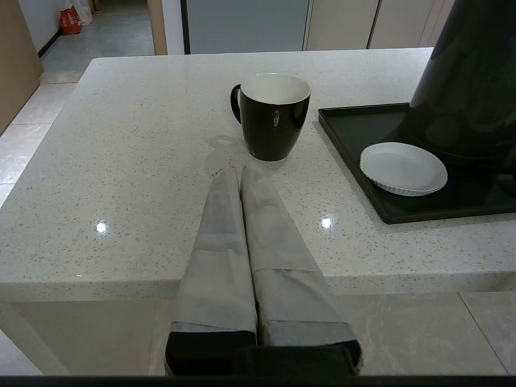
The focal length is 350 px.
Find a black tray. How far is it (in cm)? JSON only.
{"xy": [479, 192], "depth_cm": 42.5}
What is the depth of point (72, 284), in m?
0.355
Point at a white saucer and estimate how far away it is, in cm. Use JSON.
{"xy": [403, 168], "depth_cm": 45.8}
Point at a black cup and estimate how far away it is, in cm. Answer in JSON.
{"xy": [269, 112], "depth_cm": 42.2}
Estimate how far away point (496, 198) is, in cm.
41.8
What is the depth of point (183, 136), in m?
0.542
